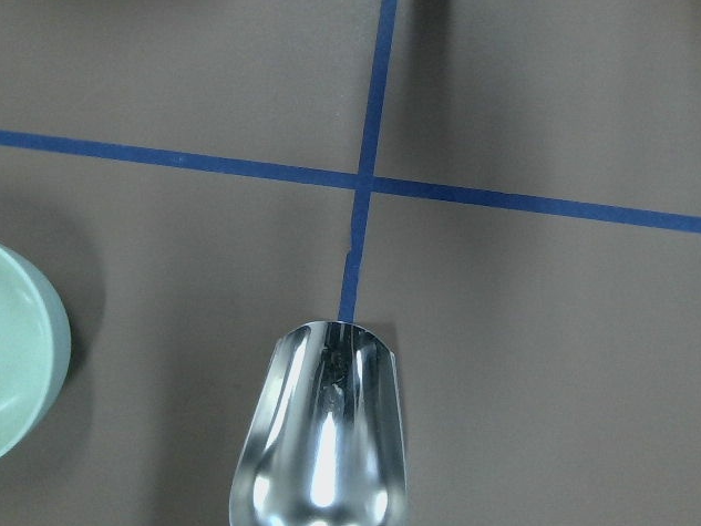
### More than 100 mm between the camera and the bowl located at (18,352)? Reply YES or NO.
YES

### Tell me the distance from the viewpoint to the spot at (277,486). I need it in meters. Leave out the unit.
0.293

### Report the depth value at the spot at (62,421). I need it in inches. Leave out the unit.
12.9

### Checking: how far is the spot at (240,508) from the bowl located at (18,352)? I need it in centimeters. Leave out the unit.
17.2

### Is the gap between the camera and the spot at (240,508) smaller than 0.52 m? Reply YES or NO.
YES

